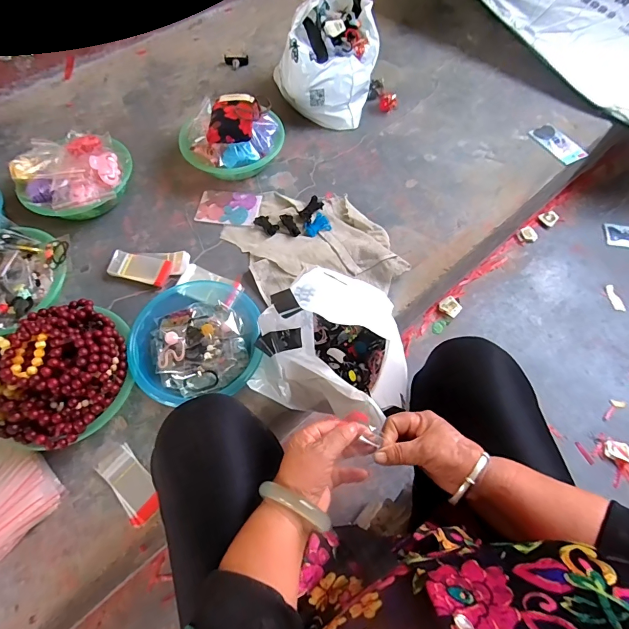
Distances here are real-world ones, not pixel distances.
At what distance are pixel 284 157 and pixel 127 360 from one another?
0.62 meters

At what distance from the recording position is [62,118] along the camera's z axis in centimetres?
101.4

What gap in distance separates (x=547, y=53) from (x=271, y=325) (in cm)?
120.8

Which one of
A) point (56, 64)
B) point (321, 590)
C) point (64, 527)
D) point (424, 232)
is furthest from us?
point (56, 64)

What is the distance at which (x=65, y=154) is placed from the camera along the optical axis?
82.1 cm

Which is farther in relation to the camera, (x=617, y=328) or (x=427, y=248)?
(x=617, y=328)

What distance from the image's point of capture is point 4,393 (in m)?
0.55

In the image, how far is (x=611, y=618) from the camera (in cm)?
20.6

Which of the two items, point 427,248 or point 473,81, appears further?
point 473,81

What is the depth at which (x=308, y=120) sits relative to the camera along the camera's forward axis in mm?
1024

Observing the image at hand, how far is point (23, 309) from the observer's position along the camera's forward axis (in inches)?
26.51

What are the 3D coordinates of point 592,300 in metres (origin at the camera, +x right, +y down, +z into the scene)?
(0.720, -0.037, 1.018)

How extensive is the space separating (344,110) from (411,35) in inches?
22.81

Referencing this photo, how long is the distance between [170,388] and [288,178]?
565mm

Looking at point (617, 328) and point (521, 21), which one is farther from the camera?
point (521, 21)

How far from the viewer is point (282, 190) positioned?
902 mm

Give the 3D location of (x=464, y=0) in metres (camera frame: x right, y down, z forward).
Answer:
(0.555, -1.162, 1.418)

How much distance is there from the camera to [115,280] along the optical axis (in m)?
0.78

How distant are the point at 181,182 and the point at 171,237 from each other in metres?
0.17

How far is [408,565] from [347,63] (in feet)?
3.52

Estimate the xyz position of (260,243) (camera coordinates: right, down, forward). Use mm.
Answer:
(-118, -154, 827)

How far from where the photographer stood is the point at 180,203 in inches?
34.83

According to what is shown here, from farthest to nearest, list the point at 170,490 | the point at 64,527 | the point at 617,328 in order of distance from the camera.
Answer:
the point at 617,328, the point at 64,527, the point at 170,490
